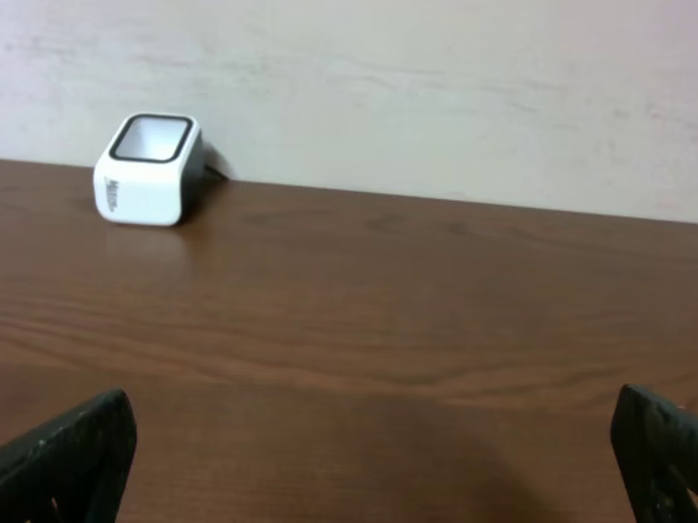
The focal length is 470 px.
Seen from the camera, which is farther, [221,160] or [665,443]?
[221,160]

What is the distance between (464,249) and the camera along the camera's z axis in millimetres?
490

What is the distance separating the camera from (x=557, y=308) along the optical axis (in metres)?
0.41

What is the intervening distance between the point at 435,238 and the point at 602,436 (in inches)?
10.26

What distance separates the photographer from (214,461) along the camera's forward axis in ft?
0.87

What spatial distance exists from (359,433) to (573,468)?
0.13 m

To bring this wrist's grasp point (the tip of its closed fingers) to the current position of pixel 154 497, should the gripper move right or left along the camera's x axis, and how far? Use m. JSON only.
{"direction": "left", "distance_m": 0.104}

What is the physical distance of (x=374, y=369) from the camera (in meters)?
0.33

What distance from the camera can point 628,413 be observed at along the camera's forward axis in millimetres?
89

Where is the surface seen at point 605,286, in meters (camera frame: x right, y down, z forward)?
(0.248, 0.025, 0.443)

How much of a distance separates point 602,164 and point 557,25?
0.570ft

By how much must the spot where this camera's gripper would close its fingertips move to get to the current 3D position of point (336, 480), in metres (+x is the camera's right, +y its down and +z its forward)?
(-0.010, 0.086, 0.165)

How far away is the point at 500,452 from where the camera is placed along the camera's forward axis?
0.28m

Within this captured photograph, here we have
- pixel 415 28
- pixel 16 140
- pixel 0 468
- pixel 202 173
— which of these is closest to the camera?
pixel 0 468

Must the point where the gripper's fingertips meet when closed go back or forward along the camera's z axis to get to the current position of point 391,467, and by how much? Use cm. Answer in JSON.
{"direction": "forward", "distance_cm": 17.3}

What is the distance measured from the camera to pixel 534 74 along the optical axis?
0.52 m

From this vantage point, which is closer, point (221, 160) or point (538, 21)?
point (538, 21)

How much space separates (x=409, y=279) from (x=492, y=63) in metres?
0.27

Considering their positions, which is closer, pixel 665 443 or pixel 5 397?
pixel 665 443

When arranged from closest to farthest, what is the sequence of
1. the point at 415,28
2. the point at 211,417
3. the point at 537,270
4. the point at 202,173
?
1. the point at 211,417
2. the point at 537,270
3. the point at 415,28
4. the point at 202,173

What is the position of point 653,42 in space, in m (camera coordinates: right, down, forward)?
(0.330, -0.237, 0.492)

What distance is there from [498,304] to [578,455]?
6.01 inches

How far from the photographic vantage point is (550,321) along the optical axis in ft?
1.28

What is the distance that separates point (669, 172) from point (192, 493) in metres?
0.61

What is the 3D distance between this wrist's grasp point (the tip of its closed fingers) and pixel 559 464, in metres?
0.23

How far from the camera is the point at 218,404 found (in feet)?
0.98

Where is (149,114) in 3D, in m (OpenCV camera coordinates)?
(-0.220, -0.163, 0.527)
